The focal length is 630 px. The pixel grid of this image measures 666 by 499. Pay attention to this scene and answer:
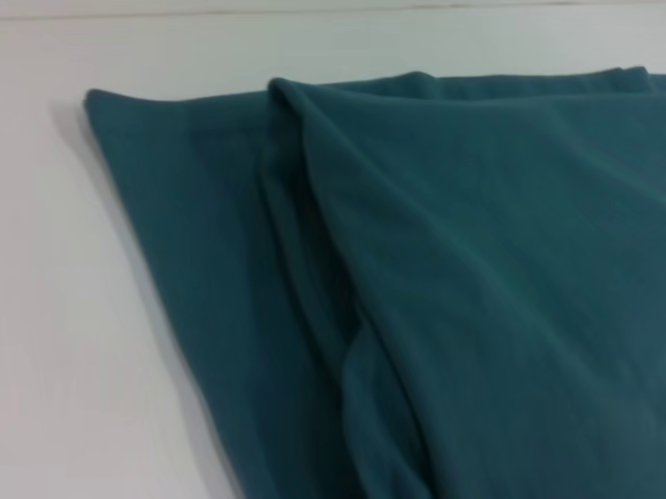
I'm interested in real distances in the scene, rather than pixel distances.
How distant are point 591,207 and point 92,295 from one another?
0.739 feet

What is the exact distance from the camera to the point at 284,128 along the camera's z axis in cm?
28.0

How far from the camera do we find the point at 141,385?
21.8 centimetres

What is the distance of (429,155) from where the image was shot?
285 mm

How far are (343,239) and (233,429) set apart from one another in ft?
0.258

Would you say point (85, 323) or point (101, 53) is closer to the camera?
point (85, 323)

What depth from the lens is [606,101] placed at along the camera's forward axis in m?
0.373

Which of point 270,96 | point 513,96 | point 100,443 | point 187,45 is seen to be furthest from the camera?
point 513,96

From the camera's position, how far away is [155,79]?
1.019ft

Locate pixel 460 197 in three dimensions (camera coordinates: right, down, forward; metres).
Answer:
(0.059, -0.025, 0.279)

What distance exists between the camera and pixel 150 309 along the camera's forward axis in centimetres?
23.6

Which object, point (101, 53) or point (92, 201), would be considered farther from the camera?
point (101, 53)

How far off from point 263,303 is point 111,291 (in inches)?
2.21

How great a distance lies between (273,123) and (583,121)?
179 mm

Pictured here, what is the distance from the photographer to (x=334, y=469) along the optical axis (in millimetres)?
217

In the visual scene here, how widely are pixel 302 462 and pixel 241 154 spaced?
0.138 meters

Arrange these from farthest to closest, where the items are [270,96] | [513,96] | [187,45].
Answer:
[513,96] → [187,45] → [270,96]

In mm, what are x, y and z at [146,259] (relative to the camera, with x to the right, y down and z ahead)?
(-69, 2, 245)

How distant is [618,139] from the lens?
1.156ft

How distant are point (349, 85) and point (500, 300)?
0.551 feet

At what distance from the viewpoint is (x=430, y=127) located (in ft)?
0.963

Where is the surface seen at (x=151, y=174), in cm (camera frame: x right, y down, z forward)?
(-7.3, -3.4, 26.7)
